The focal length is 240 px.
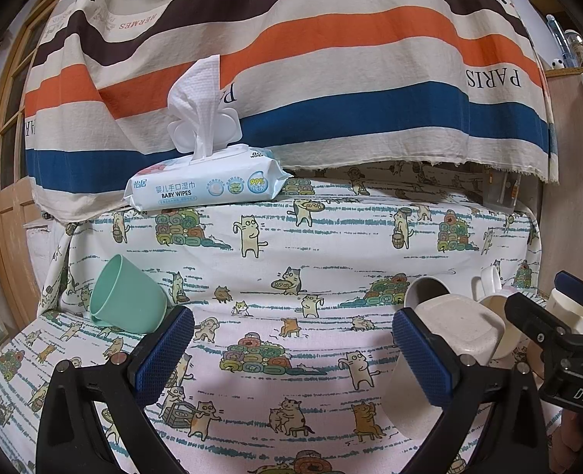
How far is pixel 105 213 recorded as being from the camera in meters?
0.280

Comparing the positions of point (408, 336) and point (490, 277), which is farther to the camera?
point (490, 277)

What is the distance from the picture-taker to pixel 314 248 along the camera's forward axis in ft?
0.949

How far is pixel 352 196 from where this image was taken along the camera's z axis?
1.148 feet

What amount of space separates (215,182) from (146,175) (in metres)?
0.097

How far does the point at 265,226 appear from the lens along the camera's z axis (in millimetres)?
284

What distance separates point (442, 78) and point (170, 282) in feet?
1.557

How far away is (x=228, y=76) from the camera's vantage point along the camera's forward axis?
0.301m

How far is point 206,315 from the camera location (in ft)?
0.970

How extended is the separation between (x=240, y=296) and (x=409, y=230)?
0.250m

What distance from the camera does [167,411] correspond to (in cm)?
14.6

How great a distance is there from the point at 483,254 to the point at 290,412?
0.398m

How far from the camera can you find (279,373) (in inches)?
8.33

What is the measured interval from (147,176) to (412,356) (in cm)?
31.4

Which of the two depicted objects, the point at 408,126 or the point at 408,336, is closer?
the point at 408,336

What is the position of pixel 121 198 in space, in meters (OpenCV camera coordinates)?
(-0.266, -0.061, 0.296)

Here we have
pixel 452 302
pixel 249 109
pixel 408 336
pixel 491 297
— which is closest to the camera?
pixel 408 336

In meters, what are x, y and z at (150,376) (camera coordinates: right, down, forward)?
(-0.050, 0.049, 0.063)

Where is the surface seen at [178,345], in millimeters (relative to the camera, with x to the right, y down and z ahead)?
(-50, 48, 89)

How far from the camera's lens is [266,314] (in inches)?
12.33

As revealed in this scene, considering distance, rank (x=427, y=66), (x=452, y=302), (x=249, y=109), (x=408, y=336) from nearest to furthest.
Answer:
(x=408, y=336), (x=452, y=302), (x=427, y=66), (x=249, y=109)

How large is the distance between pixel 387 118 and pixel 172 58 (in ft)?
1.097

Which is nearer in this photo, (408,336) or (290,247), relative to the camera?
(408,336)
